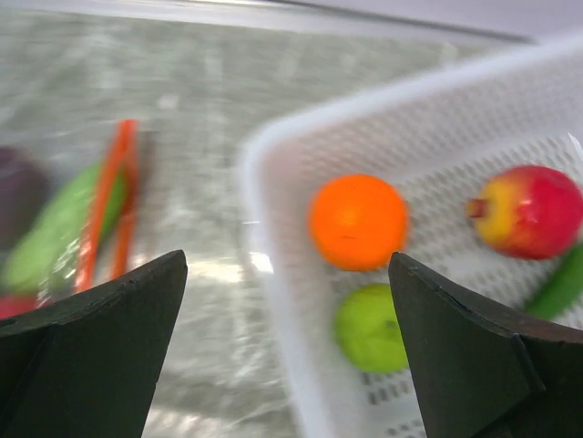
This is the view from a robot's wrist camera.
Q1. Going straight to the green fruit at pixel (368, 326) from the red fruit at pixel (529, 211), does the wrist move toward the image's left or right side?
[a] right [b] left
A1. [b]

Q2. If you rotated this photo by 180 degrees, would the red fruit at pixel (529, 211) be the higher of the two, compared with the green fruit at pixel (368, 326)?
[a] yes [b] no
A2. [b]

Q3. Suppose a gust pushed the red fruit at pixel (529, 211) rightward in the camera's view. Would that bring it nearer to the green fruit at pixel (368, 326) side to side?
[a] yes [b] no
A3. [b]

